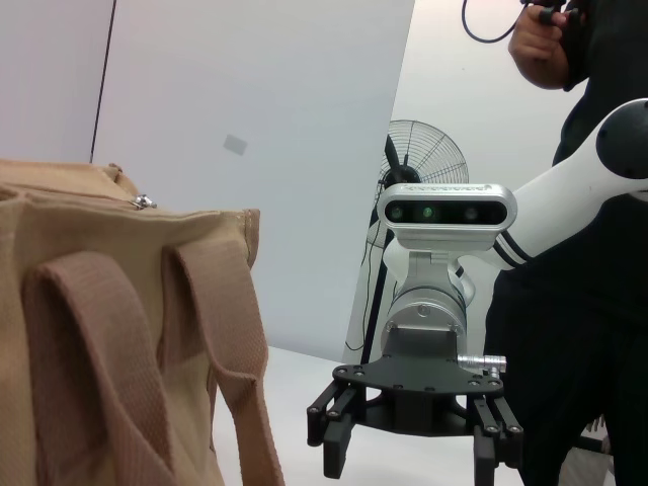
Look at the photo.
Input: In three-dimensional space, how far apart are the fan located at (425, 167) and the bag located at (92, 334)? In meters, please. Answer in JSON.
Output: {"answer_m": 1.817}
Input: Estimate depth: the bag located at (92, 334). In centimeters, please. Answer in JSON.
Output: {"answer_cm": 15.0}
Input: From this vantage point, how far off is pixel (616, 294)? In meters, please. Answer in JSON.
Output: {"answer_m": 0.897}
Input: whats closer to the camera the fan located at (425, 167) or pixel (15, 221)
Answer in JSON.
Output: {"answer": "pixel (15, 221)"}
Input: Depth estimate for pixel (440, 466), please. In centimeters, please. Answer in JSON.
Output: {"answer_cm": 60.0}
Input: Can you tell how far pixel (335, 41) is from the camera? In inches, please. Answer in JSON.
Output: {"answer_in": 33.6}
